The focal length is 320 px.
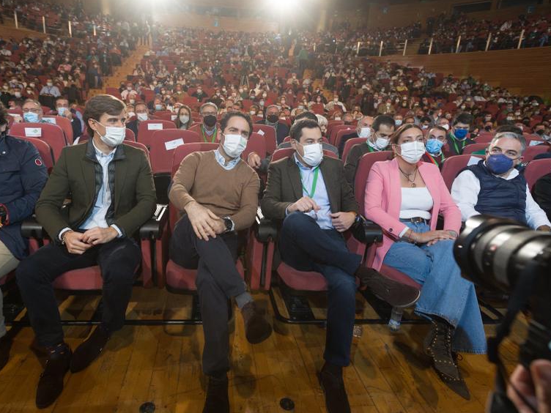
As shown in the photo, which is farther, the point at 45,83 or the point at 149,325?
the point at 45,83

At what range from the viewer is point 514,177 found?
2325 millimetres

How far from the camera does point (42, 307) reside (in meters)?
1.39

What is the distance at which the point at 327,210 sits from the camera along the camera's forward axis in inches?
80.6

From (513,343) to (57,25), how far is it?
1873cm

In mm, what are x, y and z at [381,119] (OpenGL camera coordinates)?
(1020, 860, -3274)

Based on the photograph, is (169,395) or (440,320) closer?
(169,395)

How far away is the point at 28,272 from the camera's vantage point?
53.4 inches

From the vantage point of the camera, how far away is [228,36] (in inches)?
806

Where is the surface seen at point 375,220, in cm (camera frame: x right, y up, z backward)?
(59, -9, -202)

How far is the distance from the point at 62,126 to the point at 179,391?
3487 millimetres

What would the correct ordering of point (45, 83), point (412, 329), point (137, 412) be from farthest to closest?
point (45, 83) → point (412, 329) → point (137, 412)

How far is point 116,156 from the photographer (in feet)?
5.69

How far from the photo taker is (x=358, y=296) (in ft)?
7.90

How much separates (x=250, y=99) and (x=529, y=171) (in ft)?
28.2

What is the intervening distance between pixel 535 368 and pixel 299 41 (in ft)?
69.9

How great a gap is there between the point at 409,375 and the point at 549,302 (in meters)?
1.45

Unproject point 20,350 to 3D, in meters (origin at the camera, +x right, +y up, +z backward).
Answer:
(-1.38, -0.78, -1.55)

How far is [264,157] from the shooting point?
340 centimetres

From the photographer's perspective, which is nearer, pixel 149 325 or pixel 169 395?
pixel 169 395

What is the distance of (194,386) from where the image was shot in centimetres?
151

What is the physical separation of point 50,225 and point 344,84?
1317 cm

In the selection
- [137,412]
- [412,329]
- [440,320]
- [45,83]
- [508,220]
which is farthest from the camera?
[45,83]
